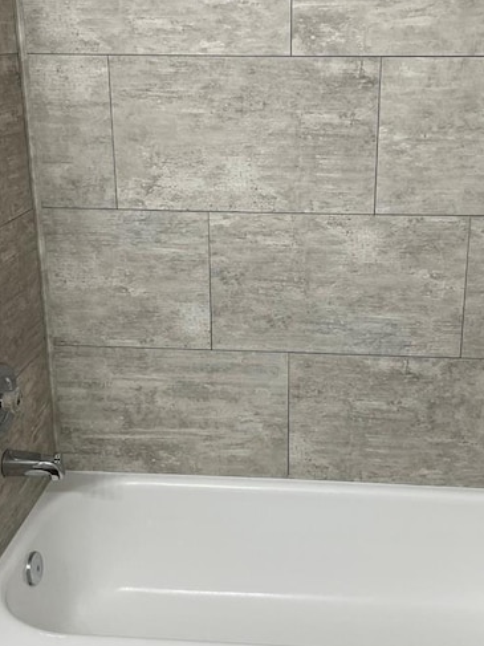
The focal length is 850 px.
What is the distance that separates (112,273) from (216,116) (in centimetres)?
52

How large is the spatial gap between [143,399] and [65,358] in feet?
0.82

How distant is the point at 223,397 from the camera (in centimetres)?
240

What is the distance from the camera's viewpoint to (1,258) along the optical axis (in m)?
2.09

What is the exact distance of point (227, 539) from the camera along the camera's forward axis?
2.47 metres

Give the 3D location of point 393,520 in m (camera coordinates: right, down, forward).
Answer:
(0.43, 0.56, 2.39)

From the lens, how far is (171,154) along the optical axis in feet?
7.23

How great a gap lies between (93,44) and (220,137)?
1.29ft

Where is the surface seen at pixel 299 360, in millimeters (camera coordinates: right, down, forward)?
(157, 101, 2337)

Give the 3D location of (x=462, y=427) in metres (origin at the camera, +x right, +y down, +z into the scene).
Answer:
(0.61, 0.29, 2.33)

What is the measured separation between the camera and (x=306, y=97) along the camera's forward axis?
2.12m

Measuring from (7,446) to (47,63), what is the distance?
971mm

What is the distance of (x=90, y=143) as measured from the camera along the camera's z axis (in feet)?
7.31

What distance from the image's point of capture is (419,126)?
2.10 metres

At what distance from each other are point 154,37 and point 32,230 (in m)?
0.60

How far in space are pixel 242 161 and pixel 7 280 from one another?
0.66 meters

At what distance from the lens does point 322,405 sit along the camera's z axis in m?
2.37

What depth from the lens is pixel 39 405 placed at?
237 cm
